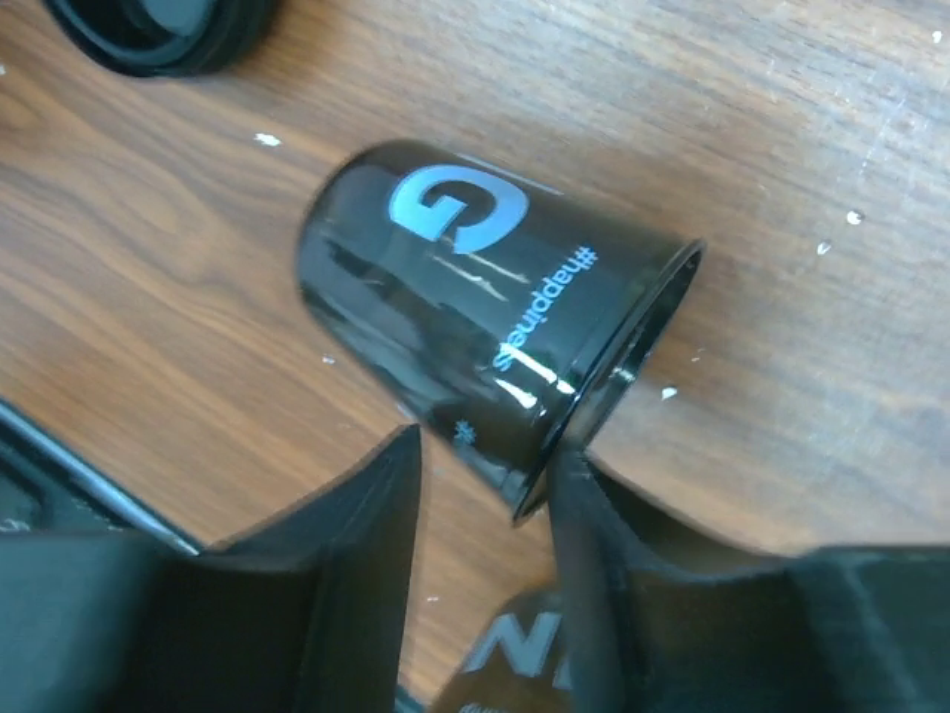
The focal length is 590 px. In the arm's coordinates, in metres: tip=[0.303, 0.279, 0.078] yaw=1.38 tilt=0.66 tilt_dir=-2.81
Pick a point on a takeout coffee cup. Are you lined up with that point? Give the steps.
Takeout coffee cup: pixel (460, 282)
Where the gripper would land if lowered straight down: (481, 435)
Offset right in the image ≈ -0.001 m
Offset up in the image ≈ 0.041 m
Image right, in the arm's axes = (cos(yaw), sin(yaw)) = (cos(1.38), sin(1.38)) = (0.190, 0.982)
Image up, in the arm's axes = (-sin(yaw), cos(yaw)) = (-0.982, 0.190)
Move = offset right * image right + offset up * image up = -0.001 * (0.190, 0.982) + 0.041 * (-0.982, 0.190) = (-0.040, 0.007) m
Target = tip + move = (0.303, 0.279) + (-0.040, 0.007) = (0.263, 0.286) m
Distance to move = sqrt((-0.040)^2 + 0.007^2) = 0.041 m
Lined up (within 0.02 m)? 0.041 >= 0.02, so no
